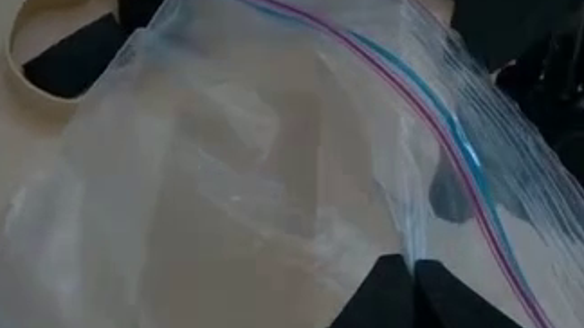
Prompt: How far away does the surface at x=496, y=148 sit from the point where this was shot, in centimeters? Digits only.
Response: 19.3

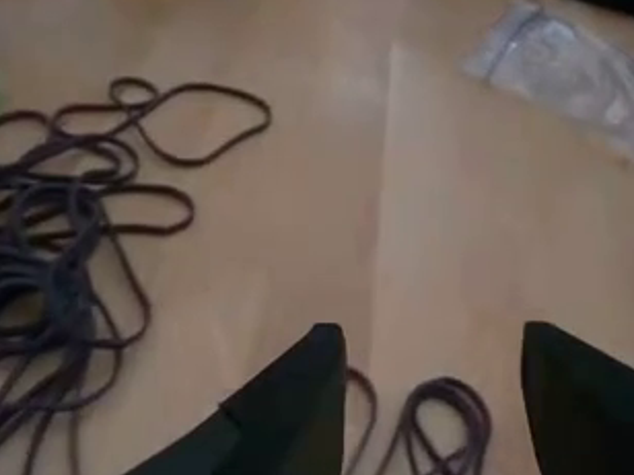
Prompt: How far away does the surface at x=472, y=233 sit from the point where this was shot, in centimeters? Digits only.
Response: 31.0

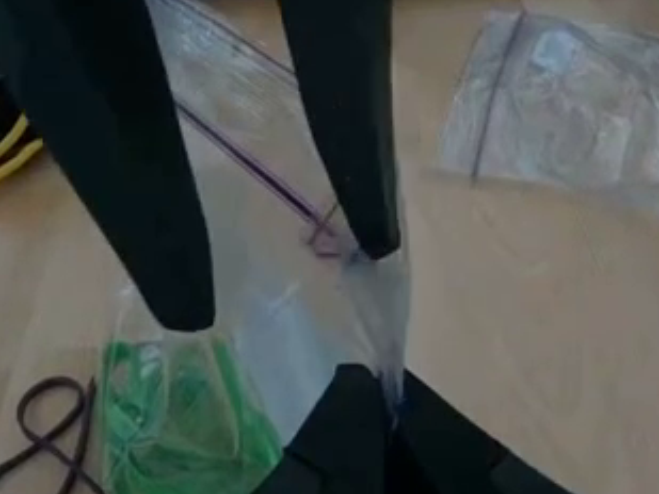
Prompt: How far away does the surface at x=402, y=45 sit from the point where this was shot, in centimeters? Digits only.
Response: 41.2

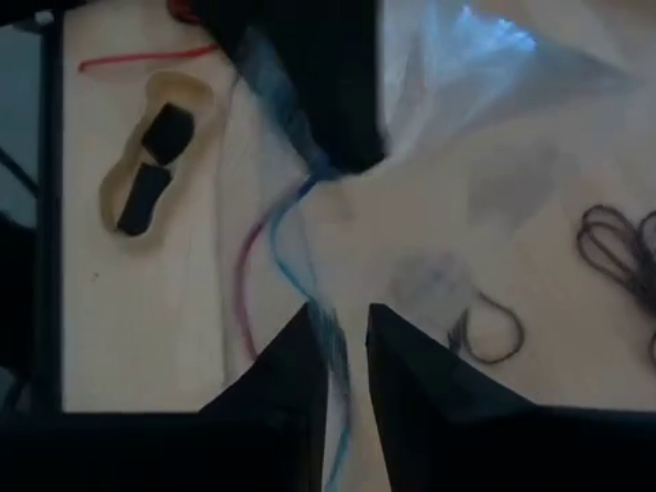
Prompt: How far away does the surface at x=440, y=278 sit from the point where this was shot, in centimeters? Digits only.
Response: 27.7

